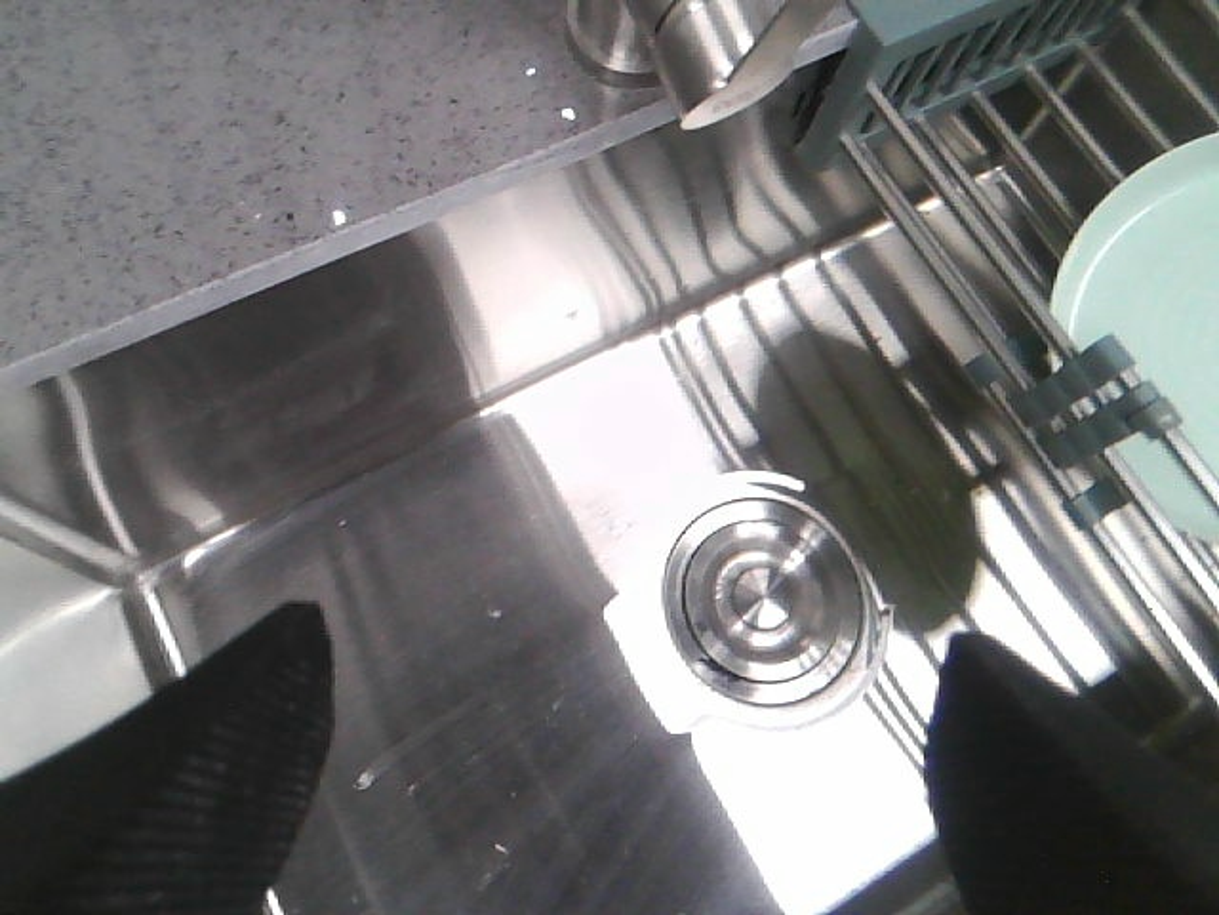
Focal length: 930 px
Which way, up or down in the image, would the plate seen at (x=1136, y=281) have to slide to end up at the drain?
down
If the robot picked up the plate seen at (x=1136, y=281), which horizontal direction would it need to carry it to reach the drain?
left
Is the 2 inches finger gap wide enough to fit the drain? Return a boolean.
false
